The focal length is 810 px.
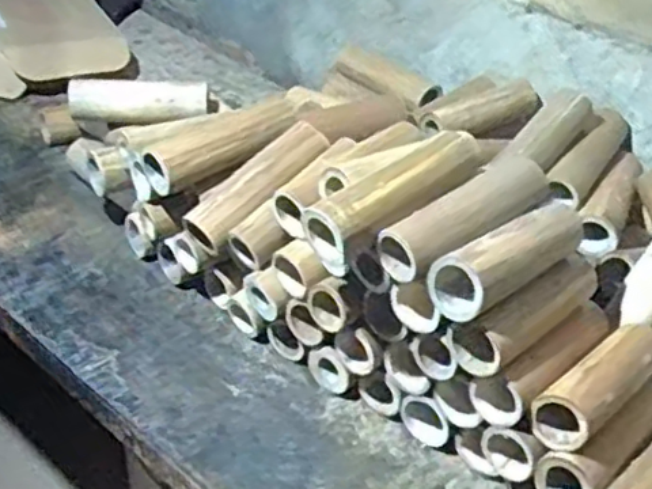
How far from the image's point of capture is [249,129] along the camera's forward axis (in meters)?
0.918

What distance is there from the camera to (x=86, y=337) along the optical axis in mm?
891

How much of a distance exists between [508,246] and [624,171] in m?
0.412

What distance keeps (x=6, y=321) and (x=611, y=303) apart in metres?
0.671

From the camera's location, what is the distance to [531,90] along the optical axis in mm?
1123

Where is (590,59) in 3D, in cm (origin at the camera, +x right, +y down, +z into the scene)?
(35.7, -25.0, 108.4)

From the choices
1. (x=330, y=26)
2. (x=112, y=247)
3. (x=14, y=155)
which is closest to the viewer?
(x=112, y=247)

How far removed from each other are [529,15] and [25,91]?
0.781m

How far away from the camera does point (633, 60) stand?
3.448 feet

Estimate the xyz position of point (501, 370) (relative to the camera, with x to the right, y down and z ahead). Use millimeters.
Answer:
(151, 108, 691)

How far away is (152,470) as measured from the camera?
0.813m

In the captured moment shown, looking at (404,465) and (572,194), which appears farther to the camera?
(572,194)

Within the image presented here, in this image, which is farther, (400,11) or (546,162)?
(400,11)

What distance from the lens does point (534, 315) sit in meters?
0.723

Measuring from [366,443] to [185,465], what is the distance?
0.179 m

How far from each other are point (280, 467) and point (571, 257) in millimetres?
345

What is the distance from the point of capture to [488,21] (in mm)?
1184

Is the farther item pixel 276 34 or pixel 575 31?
pixel 276 34

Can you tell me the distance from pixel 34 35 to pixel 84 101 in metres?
0.250

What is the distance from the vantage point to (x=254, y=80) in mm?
1541

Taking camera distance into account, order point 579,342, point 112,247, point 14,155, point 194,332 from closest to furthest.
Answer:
point 579,342
point 194,332
point 112,247
point 14,155

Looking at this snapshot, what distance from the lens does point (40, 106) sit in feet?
4.114

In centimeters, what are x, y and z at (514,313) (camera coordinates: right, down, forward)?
(16.3, 5.9, 69.6)
